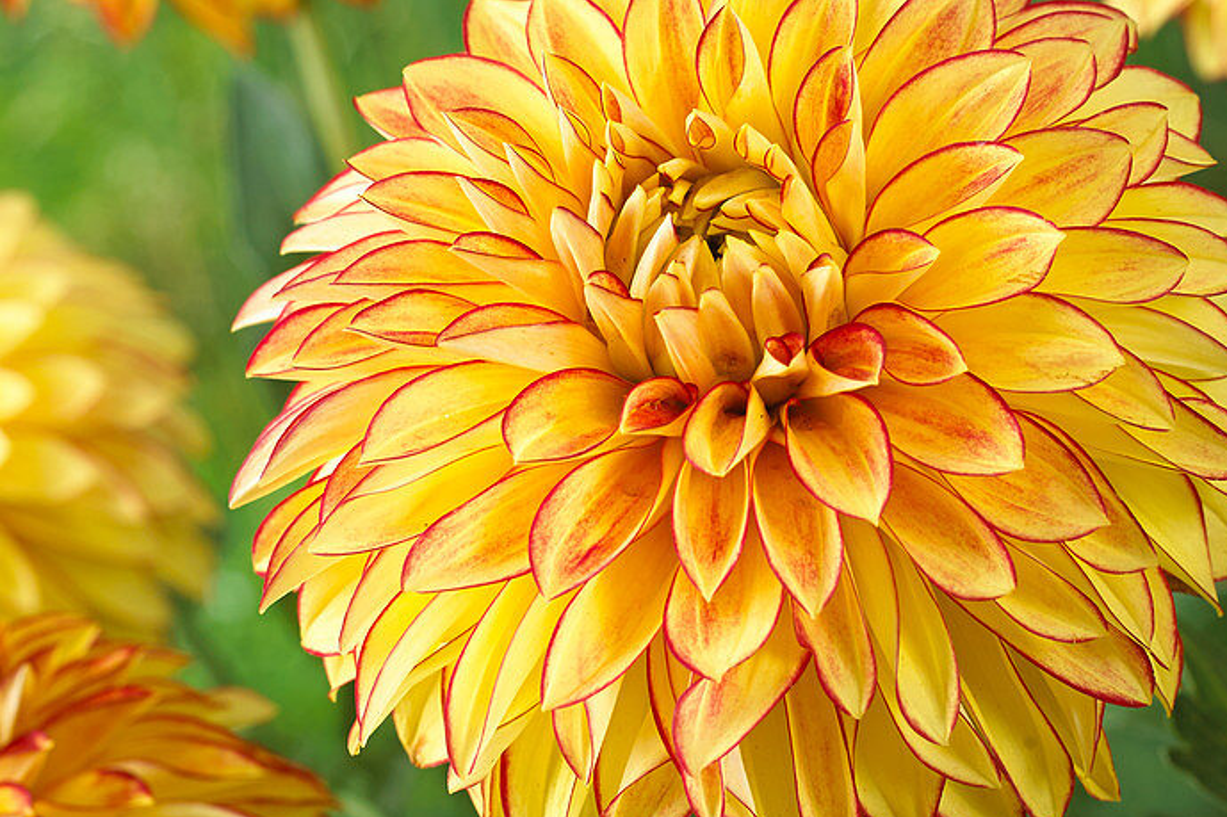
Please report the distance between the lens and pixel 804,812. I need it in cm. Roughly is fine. It's roughly 34cm from the lens.
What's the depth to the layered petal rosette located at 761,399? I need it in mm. 355mm, roughly.
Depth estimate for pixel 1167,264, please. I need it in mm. 351mm.
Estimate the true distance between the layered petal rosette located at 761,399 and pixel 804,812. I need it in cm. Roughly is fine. Approximately 5cm.
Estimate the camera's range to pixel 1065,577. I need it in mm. The camera is 347mm from pixel 1065,577.
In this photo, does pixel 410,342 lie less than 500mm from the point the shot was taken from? yes
